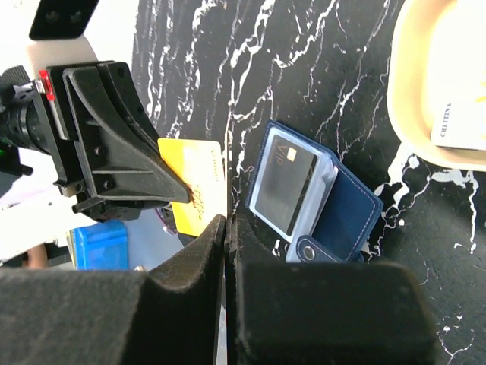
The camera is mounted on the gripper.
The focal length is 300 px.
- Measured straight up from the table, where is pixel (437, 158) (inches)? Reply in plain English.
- Measured up from the table, pixel (437, 158) is at 1.7 inches.
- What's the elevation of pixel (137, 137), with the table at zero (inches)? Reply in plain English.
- Relative to the table, the height of pixel (137, 137) is 5.3 inches.
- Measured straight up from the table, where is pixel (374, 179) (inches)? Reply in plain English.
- Measured up from the table, pixel (374, 179) is at 0.0 inches.
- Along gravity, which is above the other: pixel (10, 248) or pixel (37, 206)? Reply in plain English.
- Of pixel (10, 248) and pixel (37, 206), pixel (10, 248) is higher.
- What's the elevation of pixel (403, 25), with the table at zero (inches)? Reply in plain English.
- Measured up from the table, pixel (403, 25) is at 1.6 inches.
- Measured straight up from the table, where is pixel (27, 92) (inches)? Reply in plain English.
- Pixel (27, 92) is 7.8 inches above the table.
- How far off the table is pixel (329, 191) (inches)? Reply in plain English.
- Measured up from the table, pixel (329, 191) is at 0.7 inches.
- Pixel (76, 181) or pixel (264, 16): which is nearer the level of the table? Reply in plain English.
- The one that's lower is pixel (264, 16).
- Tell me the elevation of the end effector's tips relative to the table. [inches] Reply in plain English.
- The tool tip's height over the table is 5.1 inches.
